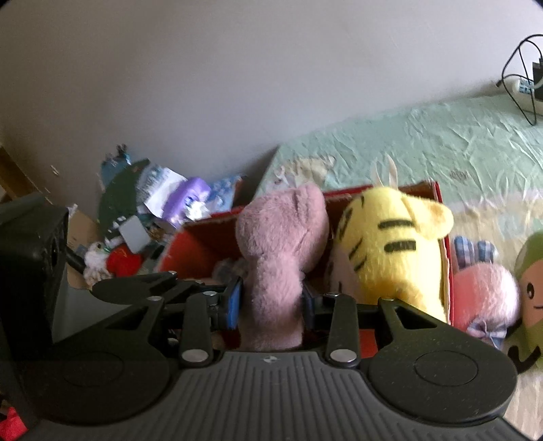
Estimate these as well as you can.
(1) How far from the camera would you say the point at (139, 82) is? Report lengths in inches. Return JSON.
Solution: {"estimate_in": 22}
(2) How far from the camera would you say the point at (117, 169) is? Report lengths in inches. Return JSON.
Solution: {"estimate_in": 31}
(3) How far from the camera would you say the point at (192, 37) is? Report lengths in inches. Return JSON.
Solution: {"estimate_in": 17}
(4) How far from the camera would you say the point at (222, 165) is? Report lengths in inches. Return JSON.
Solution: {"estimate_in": 29}
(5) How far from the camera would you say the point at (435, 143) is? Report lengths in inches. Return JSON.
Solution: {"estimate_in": 14}
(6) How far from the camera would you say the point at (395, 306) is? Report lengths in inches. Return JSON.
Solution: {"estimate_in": 3}
